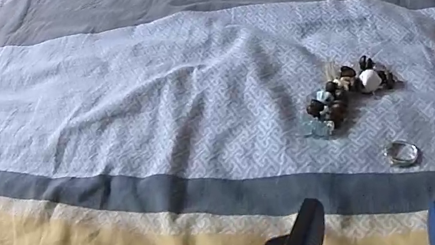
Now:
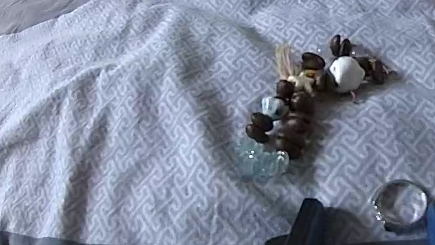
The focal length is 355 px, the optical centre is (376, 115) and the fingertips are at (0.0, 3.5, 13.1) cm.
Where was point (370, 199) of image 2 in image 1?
[383, 150]
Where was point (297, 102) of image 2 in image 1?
[339, 94]
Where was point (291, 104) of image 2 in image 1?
[336, 95]
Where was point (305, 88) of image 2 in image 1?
[344, 87]
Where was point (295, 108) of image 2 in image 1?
[338, 97]
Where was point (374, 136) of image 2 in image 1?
[386, 118]
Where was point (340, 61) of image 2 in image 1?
[366, 72]
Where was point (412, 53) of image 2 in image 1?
[413, 69]
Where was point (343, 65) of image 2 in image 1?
[368, 75]
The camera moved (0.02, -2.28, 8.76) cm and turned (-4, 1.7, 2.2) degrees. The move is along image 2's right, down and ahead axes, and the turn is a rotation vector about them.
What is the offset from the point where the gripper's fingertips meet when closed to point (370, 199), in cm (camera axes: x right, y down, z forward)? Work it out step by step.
Match in image 1: (383, 150)
Lens distortion: small
Without the rotation = (383, 150) rotated by (4, -1.7, -2.2) degrees = (373, 125)
Parallax in y = 125 - 199 = -74 px
Pixels from centre = 125 - 115 = 10 px
Depth = (focal length * move down - pixels from centre * move ahead) / parallax = (355 * (-2.28) - 10 * 8.76) / (-74) = (-809.4 - 87.6) / (-74) = -897 / (-74) = 12.1 cm
Right of the camera = (x - centre x) * depth / focal length = (370 - 376) * 12.1 / 355 = -0.2 cm
Down from the camera = (y - centre y) * depth / focal length = (199 - 115) * 12.1 / 355 = 2.9 cm
Offset = (right, down, depth) - fingertips = (-0.2, 2.9, 12.1) - (0.0, 3.5, 13.1) = (-0.2, -0.6, -1.0) cm
Between the fingers? yes
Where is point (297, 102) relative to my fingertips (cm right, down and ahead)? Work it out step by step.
Match in image 1: (339, 94)
Lens distortion: small
Without the rotation = (339, 94) rotated by (4, -1.7, -2.2) degrees = (327, 71)
Parallax in y = 71 - 102 = -31 px
Pixels from centre = 71 - 115 = -44 px
Depth = (focal length * move down - pixels from centre * move ahead) / parallax = (355 * (-2.28) - (-44) * 8.76) / (-31) = (-809.4 - (-385.44)) / (-31) = -423.96 / (-31) = 13.7 cm
Right of the camera = (x - centre x) * depth / focal length = (297 - 376) * 13.7 / 355 = -3.0 cm
Down from the camera = (y - centre y) * depth / focal length = (102 - 115) * 13.7 / 355 = -0.5 cm
Offset = (right, down, depth) - fingertips = (-3.0, -0.5, 13.7) - (0.0, 3.5, 13.1) = (-3.0, -4.0, 0.6) cm
Between the fingers? no
